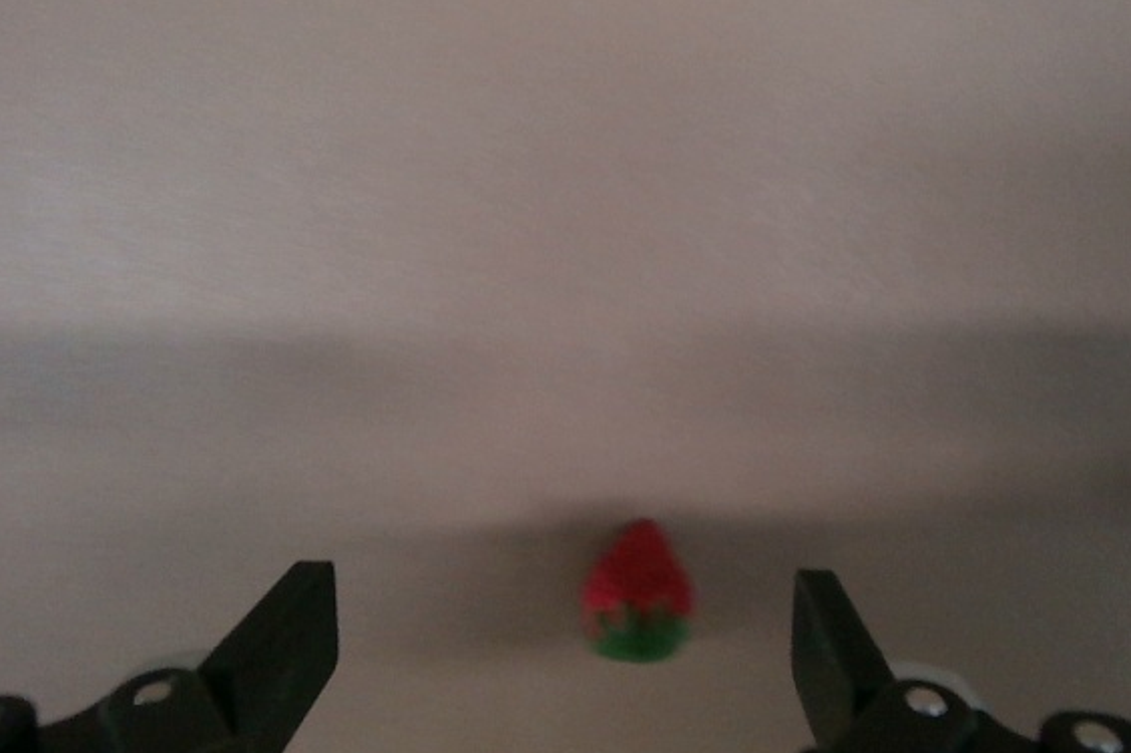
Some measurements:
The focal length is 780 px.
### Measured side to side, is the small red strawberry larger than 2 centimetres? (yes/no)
Yes

